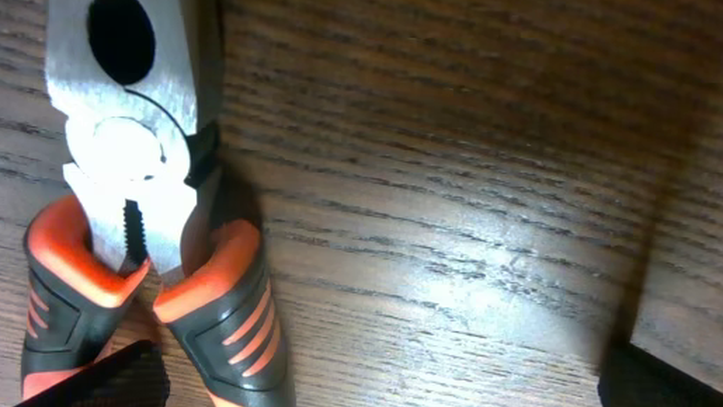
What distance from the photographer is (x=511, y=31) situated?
0.062 metres

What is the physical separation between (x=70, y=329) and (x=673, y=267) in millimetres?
106

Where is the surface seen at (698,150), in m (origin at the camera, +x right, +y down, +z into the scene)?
(0.053, -0.008, 0.069)

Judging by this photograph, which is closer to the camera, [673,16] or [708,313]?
[673,16]

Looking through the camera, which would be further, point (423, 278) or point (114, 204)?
point (423, 278)

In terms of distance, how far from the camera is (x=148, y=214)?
0.067 m

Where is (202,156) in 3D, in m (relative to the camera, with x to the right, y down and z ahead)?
(-0.023, -0.007, 0.067)

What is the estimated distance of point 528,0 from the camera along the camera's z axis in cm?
6.0

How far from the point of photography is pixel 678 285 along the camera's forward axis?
0.083 meters

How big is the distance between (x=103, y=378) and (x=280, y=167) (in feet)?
0.149

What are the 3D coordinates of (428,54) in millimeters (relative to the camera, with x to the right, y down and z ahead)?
(10, -21, 65)

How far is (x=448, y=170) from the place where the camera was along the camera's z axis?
2.94 inches

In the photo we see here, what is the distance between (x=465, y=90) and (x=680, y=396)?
0.059 meters

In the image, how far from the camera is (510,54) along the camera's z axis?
0.064m

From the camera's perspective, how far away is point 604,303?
8.7 centimetres

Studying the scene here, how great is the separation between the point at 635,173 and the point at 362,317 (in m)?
0.057

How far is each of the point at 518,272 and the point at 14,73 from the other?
3.55 inches

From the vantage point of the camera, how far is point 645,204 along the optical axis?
0.245 feet

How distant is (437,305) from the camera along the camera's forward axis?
0.090m

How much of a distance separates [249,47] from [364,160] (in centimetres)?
2.4
